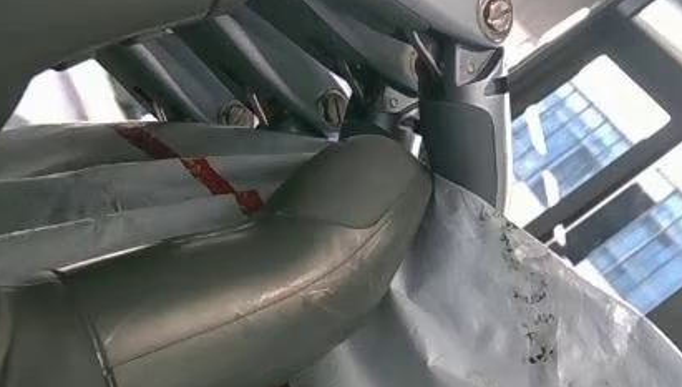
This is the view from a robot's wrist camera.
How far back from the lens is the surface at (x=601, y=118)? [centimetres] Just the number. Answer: 284.4
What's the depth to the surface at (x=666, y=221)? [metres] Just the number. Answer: 2.596
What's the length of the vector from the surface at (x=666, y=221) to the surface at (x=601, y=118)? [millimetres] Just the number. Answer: 513
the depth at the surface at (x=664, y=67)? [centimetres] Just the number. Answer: 276.8
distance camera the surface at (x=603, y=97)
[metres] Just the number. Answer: 2.868
